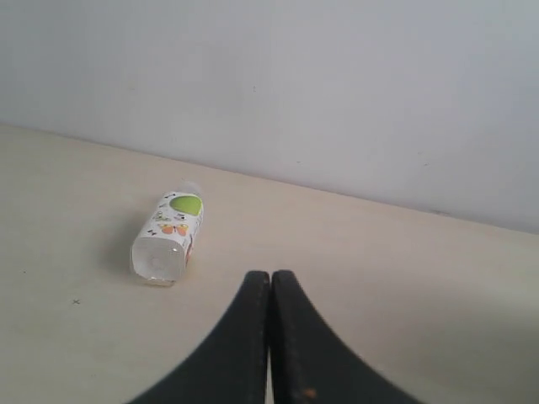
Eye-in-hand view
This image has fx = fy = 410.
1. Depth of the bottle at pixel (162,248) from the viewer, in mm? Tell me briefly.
Somewhere near 478 mm.
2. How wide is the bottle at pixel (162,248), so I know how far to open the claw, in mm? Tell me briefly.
About 61 mm, judging by the image.
